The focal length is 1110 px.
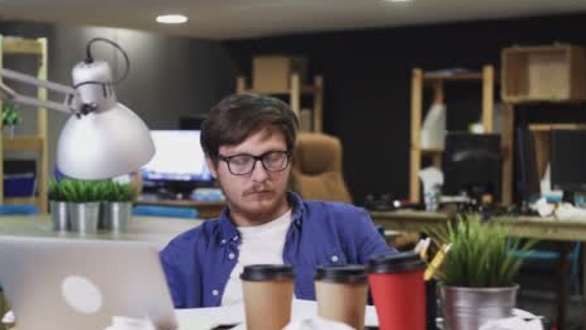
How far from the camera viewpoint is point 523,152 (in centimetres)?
655

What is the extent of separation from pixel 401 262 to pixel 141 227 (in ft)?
10.9

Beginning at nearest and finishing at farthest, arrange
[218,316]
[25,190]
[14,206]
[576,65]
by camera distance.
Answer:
[218,316] < [14,206] < [25,190] < [576,65]

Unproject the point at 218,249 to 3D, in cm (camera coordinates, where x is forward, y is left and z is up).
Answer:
(261, 18, -20)

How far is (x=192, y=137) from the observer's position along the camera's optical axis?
8.80m

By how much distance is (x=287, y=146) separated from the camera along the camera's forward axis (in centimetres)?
260

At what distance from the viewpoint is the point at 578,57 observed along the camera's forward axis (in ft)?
29.4

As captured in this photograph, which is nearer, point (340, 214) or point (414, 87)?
point (340, 214)

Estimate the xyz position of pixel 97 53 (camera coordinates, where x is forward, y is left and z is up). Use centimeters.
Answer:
(1051, 186, 106)

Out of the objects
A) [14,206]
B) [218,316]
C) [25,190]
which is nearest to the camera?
[218,316]

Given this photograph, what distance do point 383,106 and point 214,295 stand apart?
8.12 meters

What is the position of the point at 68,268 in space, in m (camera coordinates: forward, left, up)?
(1.91, 0.39, -0.18)

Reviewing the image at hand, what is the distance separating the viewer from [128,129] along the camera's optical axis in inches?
80.0

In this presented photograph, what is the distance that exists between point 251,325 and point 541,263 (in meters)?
7.09

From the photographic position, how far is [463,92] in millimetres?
9896

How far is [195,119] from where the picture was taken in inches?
382

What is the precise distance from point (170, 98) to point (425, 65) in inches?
105

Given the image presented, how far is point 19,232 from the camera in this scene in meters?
4.71

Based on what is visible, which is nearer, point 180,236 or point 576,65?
point 180,236

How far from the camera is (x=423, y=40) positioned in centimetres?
1020

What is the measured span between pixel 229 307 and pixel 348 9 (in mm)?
6801

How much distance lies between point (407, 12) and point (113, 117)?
24.0 ft

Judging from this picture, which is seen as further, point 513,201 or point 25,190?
point 513,201
